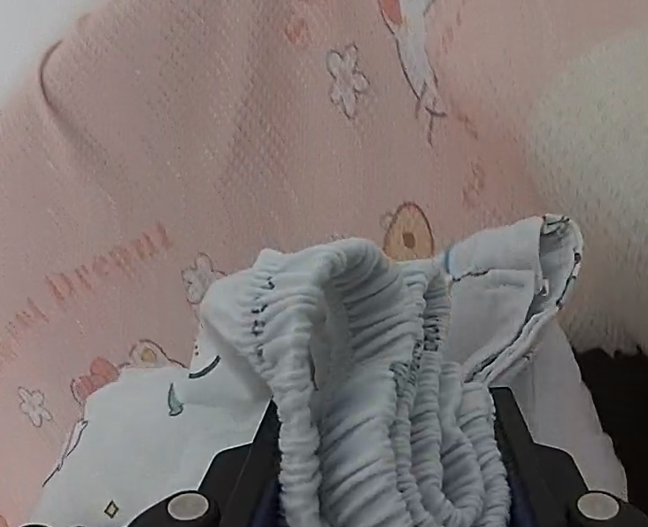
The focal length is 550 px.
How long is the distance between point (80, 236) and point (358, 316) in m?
0.546

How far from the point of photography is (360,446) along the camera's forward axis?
93 mm

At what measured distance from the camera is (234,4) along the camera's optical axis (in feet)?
1.616

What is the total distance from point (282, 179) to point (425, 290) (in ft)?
1.513

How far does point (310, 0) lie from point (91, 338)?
45.4cm

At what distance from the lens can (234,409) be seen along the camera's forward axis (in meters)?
0.122

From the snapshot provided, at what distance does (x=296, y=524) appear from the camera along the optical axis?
8.6cm

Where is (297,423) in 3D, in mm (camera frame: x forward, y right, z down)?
(94, -5, 28)

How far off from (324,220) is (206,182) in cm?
13.3

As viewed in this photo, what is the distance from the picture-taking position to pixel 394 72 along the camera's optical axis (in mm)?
487

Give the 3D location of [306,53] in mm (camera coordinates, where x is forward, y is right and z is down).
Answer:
(510, -21, -205)

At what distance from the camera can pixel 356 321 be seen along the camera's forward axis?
111 mm

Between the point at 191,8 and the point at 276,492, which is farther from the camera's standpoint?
the point at 191,8

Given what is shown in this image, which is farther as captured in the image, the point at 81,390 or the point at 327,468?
the point at 81,390

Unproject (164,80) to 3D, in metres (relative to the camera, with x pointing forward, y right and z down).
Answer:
(0.519, -0.166, -0.184)

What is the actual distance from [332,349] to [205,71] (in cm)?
48.1

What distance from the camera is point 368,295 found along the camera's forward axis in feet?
0.364

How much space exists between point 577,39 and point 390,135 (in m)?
0.271

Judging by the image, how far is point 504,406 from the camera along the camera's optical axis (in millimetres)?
106

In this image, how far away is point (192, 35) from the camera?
0.503 meters
